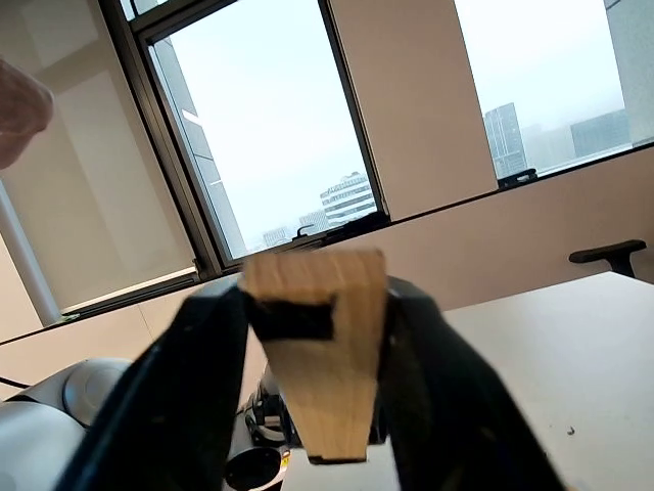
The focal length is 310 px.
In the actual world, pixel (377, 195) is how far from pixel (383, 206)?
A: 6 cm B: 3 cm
A: 6 cm
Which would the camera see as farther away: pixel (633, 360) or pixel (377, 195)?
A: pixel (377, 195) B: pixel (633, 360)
A: pixel (377, 195)
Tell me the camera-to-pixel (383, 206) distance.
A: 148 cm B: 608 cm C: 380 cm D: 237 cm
A: 148 cm
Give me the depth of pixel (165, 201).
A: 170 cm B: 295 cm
A: 170 cm
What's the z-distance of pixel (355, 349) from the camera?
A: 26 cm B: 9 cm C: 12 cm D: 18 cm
B: 9 cm
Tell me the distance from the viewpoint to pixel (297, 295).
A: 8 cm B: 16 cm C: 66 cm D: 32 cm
A: 8 cm
